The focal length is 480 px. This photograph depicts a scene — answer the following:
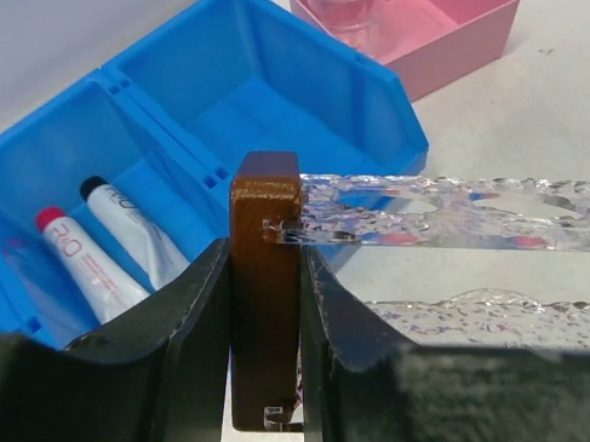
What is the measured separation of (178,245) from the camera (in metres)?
0.42

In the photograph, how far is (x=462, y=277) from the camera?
38.3cm

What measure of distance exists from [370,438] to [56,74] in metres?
0.64

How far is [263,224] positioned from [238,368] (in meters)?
0.04

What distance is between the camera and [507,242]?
0.435ft

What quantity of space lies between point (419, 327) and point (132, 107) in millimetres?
288

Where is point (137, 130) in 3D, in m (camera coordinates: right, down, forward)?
(-0.129, -0.074, 0.383)

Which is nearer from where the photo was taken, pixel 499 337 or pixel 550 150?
pixel 499 337

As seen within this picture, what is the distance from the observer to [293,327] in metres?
0.14

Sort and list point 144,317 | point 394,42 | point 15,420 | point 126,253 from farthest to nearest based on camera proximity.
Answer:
point 394,42
point 126,253
point 144,317
point 15,420

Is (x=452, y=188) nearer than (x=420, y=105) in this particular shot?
Yes

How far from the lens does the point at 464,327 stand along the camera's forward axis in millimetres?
182

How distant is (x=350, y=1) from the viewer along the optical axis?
1.394 feet

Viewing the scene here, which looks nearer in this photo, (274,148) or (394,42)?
(274,148)

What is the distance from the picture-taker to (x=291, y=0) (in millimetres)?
478

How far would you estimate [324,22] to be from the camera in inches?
17.71

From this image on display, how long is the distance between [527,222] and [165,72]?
1.223 feet

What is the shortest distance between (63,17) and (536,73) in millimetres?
526

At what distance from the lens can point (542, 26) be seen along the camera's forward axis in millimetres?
504

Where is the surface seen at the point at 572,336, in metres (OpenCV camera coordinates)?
(0.101, 0.042, 0.177)

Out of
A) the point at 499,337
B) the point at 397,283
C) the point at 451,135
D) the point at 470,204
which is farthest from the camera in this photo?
the point at 451,135

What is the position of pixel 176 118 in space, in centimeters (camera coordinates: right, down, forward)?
(-12.0, -10.4, 47.5)

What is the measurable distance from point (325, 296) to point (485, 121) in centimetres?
41.0
